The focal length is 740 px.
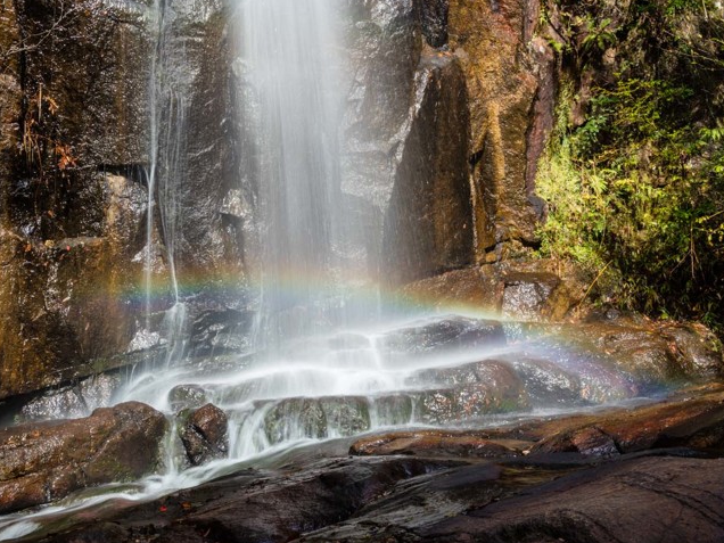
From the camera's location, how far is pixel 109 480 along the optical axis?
20.9 feet

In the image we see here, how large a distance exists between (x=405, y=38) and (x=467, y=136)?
1602mm

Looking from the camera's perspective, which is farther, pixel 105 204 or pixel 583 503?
pixel 105 204

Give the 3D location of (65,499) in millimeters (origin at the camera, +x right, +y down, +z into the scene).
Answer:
(-2430, 1859, 6125)

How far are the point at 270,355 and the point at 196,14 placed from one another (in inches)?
165

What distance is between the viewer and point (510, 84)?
10.7 m

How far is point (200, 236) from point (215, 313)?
95 cm

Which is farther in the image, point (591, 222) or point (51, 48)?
point (591, 222)

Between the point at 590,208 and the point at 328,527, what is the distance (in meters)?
7.86

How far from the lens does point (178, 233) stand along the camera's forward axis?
340 inches

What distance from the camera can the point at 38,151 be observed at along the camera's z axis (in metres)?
7.82

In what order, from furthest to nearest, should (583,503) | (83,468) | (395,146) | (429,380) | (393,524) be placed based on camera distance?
(395,146), (429,380), (83,468), (393,524), (583,503)

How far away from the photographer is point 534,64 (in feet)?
36.0

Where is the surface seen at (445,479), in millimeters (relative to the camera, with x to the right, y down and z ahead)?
(467, 1159, 4178)

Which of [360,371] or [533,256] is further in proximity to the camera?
[533,256]

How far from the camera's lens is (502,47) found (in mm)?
10756

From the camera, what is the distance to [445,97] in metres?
9.77

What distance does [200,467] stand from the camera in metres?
6.64

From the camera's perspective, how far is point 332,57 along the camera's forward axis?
9.51m

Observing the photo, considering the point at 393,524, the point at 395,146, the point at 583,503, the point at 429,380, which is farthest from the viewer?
the point at 395,146

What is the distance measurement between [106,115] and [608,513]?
23.6ft

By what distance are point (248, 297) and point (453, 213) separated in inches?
119

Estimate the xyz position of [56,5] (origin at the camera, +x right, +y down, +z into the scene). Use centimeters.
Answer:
(-336, -293, 792)
